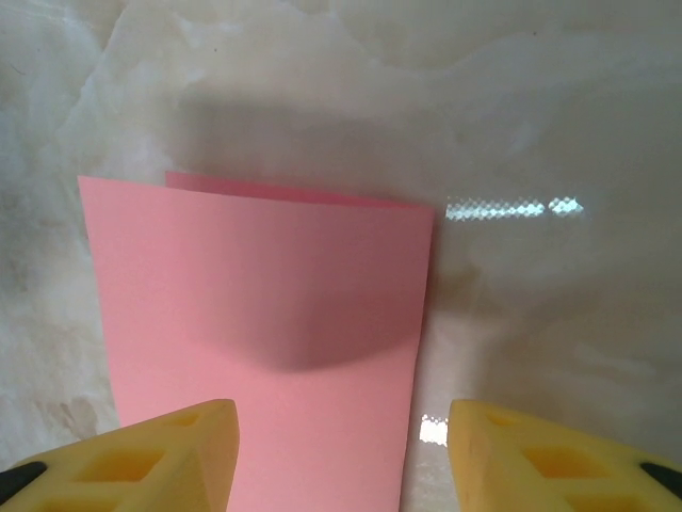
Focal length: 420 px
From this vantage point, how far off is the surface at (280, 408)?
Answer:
12.8 cm
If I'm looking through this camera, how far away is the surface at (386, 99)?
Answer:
9.0 cm
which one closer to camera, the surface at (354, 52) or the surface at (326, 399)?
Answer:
The surface at (354, 52)
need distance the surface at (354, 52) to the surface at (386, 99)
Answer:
1.3 cm
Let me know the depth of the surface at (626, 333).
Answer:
7.6 cm
